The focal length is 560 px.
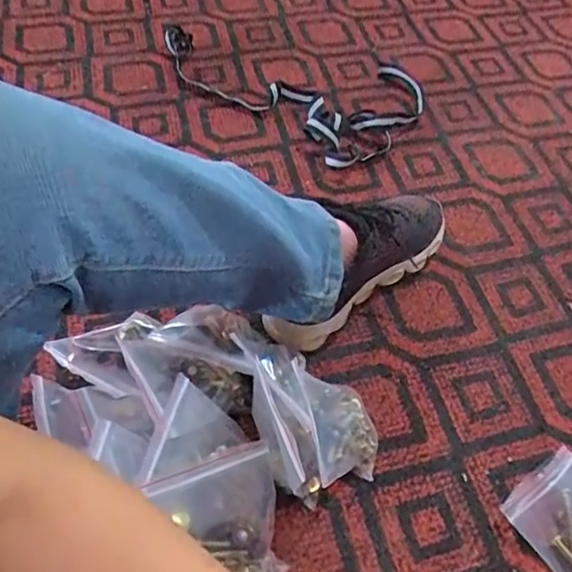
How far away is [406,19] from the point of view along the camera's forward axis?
3.260 ft

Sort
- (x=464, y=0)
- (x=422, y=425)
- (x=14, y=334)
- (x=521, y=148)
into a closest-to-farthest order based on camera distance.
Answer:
(x=14, y=334), (x=422, y=425), (x=521, y=148), (x=464, y=0)

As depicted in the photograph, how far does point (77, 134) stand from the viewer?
0.295 metres

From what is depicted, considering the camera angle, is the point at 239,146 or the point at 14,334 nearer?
the point at 14,334

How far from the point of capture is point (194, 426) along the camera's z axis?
1.524 feet

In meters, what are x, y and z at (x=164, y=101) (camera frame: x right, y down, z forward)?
(-0.176, -0.268, 0.818)

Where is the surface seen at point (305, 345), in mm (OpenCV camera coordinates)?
(20, 61, 585)

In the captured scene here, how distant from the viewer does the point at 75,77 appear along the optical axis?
0.900 metres

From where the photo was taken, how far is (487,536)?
0.499 m

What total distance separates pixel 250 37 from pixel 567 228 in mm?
575

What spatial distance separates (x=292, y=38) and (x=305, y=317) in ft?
1.895

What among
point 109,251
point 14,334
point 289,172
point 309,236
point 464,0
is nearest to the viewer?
point 14,334

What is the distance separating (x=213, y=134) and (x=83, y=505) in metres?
0.591

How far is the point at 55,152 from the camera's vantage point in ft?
0.916

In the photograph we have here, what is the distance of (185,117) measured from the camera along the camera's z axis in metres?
0.806

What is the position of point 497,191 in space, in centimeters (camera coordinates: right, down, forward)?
(28.4, -12.7, 75.8)

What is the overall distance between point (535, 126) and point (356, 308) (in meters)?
0.448

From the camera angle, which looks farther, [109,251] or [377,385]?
[377,385]

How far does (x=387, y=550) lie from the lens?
48.8 centimetres

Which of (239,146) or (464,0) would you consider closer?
(239,146)

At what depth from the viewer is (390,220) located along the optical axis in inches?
23.25

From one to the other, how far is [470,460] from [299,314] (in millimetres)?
218

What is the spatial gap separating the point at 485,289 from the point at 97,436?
45.6 centimetres
